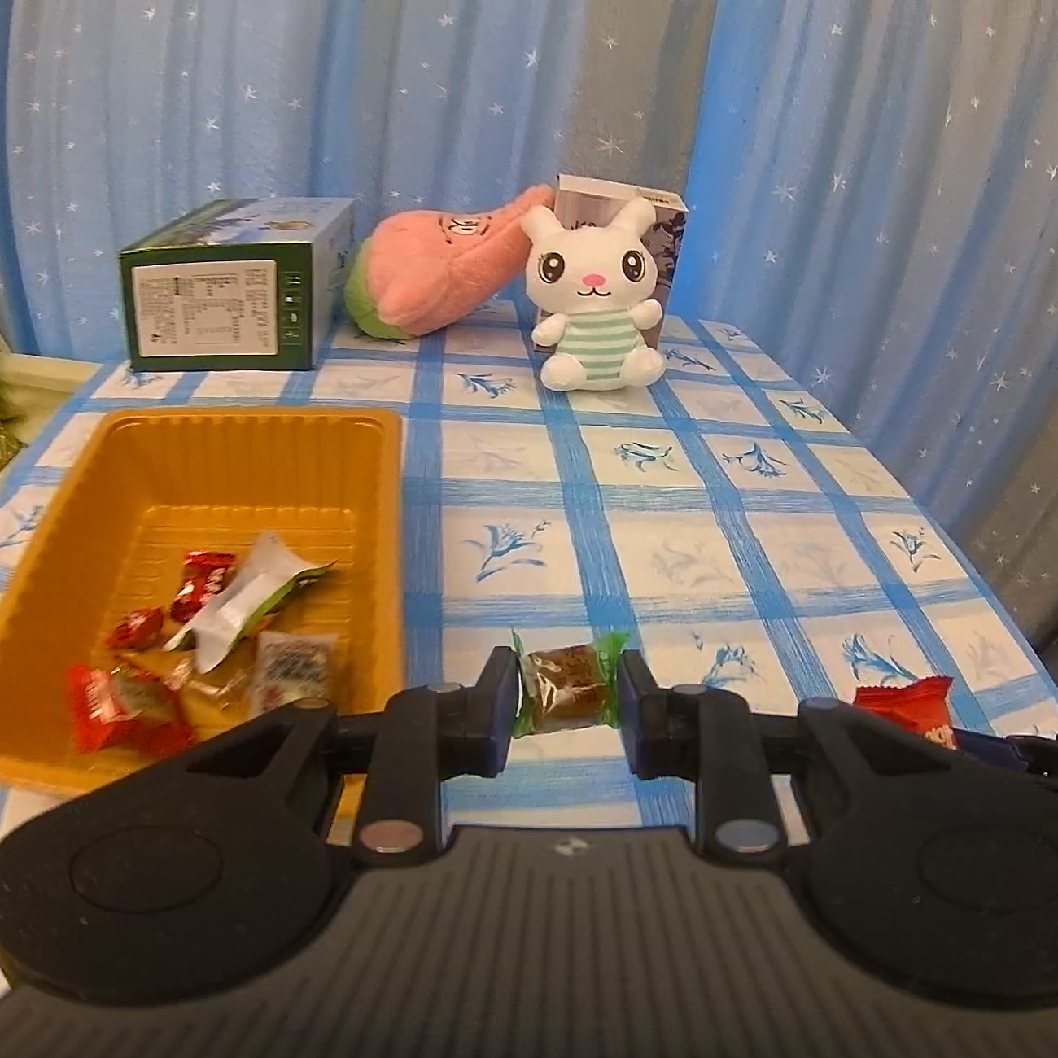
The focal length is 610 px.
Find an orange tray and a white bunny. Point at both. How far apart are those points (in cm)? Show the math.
Orange tray: pixel (163, 483), depth ≈ 35.5 cm
White bunny: pixel (592, 277), depth ≈ 52.4 cm
Gap in the image plane ≈ 36.0 cm
Depth gap = 52.4 - 35.5 = 16.9 cm
Straight-line distance = √(gap in the image plane² + depth gap²) = √(36.0² + 16.9²) = 39.8 cm
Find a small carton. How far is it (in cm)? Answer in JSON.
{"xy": [583, 200], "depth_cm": 55.2}
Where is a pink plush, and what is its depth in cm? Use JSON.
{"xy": [425, 266], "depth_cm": 55.5}
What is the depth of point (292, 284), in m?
0.482
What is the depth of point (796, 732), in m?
0.090
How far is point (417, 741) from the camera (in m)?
0.080
